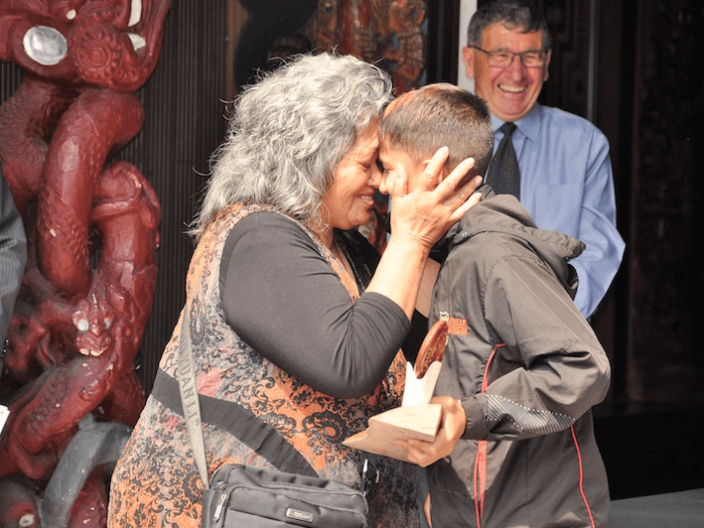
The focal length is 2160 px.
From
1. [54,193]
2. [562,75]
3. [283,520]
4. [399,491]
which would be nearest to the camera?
[283,520]

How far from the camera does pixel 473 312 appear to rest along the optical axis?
11.9ft

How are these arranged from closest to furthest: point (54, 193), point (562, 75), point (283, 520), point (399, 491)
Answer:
point (283, 520) → point (399, 491) → point (54, 193) → point (562, 75)

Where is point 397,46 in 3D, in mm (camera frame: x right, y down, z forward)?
(176, -842, 8338)

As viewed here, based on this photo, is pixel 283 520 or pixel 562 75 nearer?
pixel 283 520

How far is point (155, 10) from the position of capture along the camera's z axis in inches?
288

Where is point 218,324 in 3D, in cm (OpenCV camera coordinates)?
(-23, 10, 376)

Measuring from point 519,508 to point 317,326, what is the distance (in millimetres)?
455

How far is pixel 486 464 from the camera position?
362 centimetres

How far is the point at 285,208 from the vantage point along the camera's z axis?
12.9 feet

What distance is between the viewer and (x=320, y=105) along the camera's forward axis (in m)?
3.97

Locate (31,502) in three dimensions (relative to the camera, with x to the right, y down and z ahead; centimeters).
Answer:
(-103, 76, 690)

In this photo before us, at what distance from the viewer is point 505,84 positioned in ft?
24.7

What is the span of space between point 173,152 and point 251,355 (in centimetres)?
394

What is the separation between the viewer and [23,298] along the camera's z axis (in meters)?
6.99

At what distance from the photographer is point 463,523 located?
3.65 meters

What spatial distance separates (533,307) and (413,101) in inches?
24.2

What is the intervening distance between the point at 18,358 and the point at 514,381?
146 inches

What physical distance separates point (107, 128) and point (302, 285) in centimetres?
364

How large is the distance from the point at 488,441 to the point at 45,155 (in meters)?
3.66

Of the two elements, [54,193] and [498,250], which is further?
[54,193]

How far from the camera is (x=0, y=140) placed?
689 cm

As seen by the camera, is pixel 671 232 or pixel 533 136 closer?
pixel 533 136
